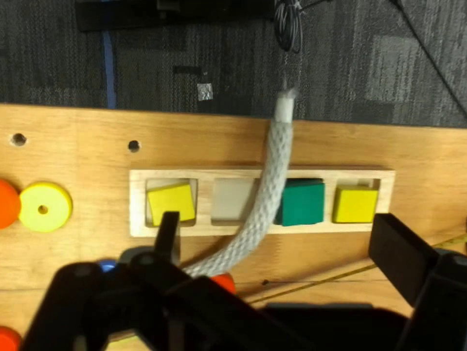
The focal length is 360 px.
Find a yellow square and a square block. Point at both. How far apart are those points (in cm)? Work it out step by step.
Yellow square: at (170, 198), depth ≈ 26.8 cm
Square block: at (300, 211), depth ≈ 27.5 cm
Gap in the image plane ≈ 10.0 cm
Depth gap = 27.5 - 26.8 = 0.7 cm
Distance = sqrt(gap in the image plane^2 + depth gap^2) = sqrt(10.0^2 + 0.7^2) = 10.0 cm
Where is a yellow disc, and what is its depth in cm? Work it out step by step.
Location: (45, 199)
Opposite edges: (44, 232), (46, 182)
Span in pixels = sqrt((46 - 44)^2 + (232 - 182)^2) = 50 px
Actual span ≈ 3.7 cm
Depth = focal length * actual span / span in pixels = 360 * 3.7 / 50 = 26.6 cm
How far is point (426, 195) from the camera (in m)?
0.321
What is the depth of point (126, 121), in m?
0.262
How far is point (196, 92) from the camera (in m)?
1.122
